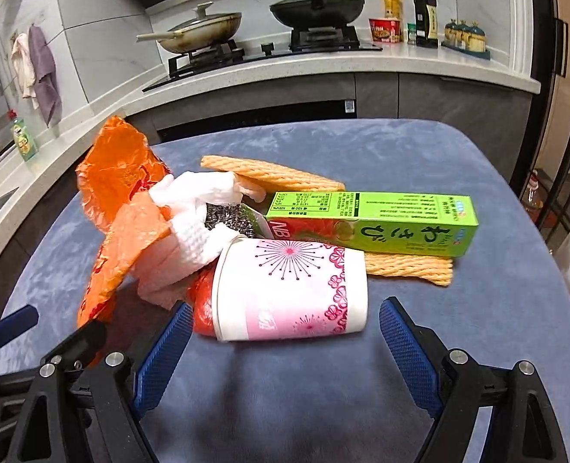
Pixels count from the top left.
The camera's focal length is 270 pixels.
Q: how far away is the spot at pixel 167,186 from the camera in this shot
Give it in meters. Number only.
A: 0.222
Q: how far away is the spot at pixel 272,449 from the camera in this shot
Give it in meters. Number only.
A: 0.117
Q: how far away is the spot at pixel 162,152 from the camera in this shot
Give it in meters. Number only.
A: 0.420
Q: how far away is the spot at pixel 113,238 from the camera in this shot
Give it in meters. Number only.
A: 0.135
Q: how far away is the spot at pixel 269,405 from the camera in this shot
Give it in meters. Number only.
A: 0.137
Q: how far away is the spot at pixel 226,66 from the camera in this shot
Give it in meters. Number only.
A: 0.658
